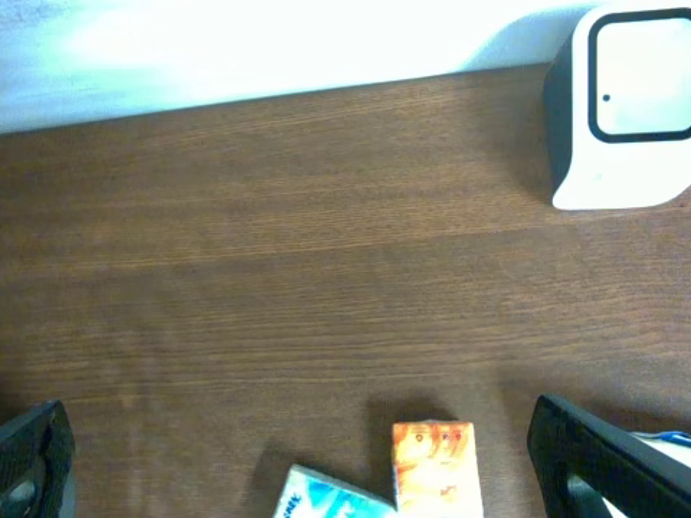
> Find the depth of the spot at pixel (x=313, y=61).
390 millimeters
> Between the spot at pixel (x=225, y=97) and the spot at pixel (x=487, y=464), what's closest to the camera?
the spot at pixel (x=487, y=464)
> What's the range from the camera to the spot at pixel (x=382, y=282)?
374 millimeters
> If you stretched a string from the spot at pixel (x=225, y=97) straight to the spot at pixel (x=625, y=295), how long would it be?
369 millimeters
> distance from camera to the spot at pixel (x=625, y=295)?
367 millimeters
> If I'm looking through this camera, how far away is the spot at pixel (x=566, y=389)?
349 millimeters
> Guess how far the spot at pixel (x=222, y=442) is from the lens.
343 millimeters
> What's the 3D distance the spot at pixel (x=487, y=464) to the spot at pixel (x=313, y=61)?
339 millimeters
